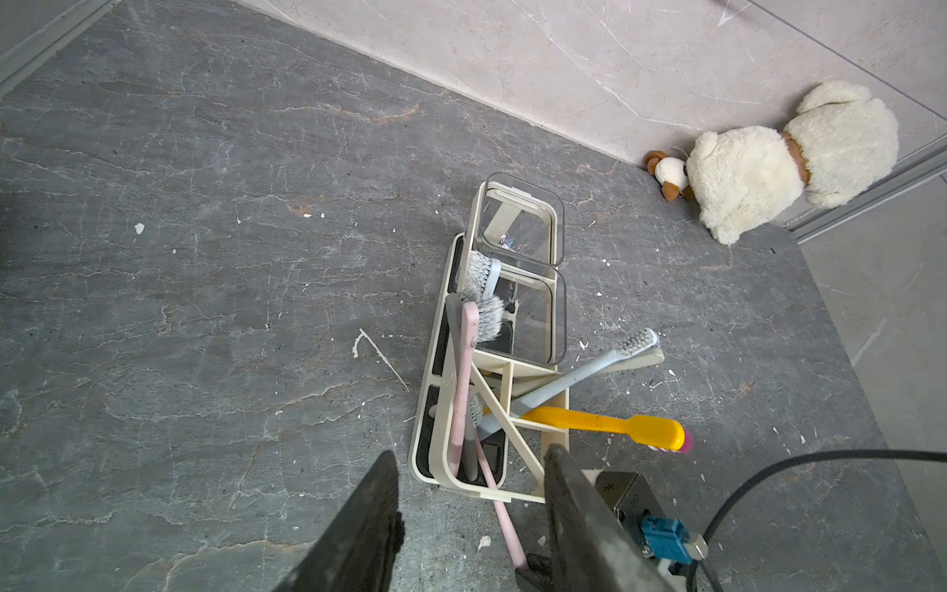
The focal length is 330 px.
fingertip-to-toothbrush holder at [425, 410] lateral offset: Left: 4 cm.
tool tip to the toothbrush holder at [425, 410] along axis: 14 cm.
